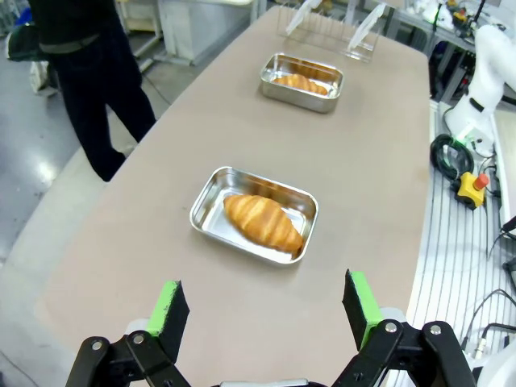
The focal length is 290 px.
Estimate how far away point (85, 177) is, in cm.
159.7
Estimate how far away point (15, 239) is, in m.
1.366
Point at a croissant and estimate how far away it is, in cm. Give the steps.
Location: (259, 217)
Endpoints: (237, 195), (294, 252)
Span in the image = sqrt((294 - 237)**2 + (252 - 195)**2) = 81 px
True span ~ 13.1 cm
Depth = focal length * true span / span in the image = 290 * 13.1 / 81 = 46.9 cm
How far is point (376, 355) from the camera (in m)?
0.081
